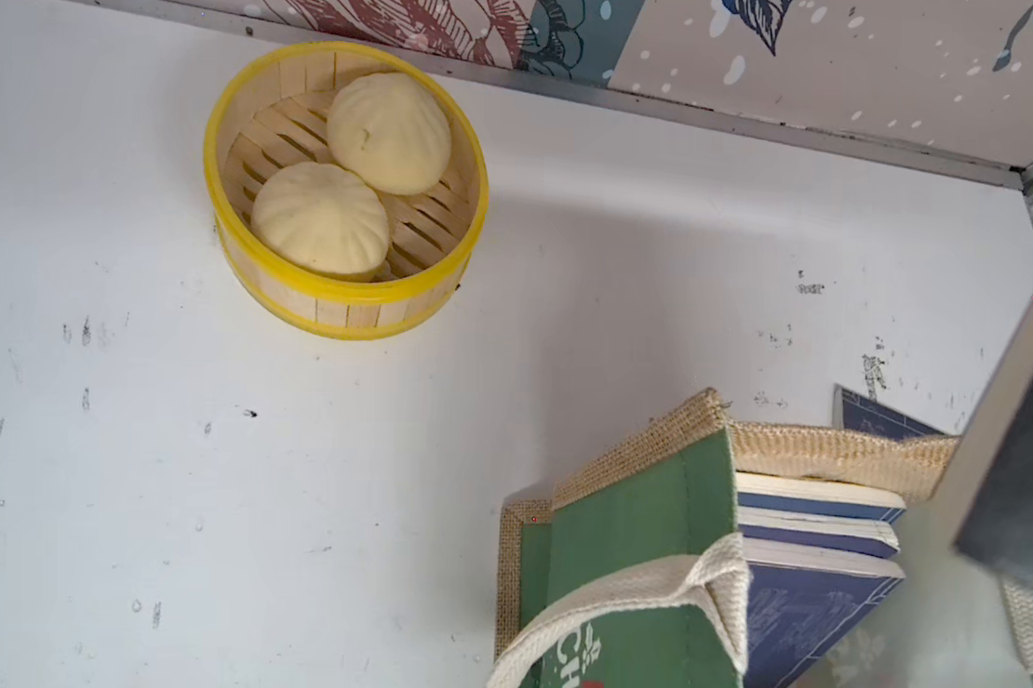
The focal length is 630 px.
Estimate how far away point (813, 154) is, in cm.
61.2
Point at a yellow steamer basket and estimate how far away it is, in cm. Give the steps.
Pixel: (231, 116)
Opposite edges: (214, 218), (484, 160)
Size in pixels = √((484 - 214)² + (218 - 160)²) = 276 px
True size ≈ 16.3 cm
Distance from the camera = focal length × true size / size in pixels = 630 × 16.3 / 276 = 37.2 cm
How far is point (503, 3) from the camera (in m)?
0.492
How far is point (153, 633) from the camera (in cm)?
32.7
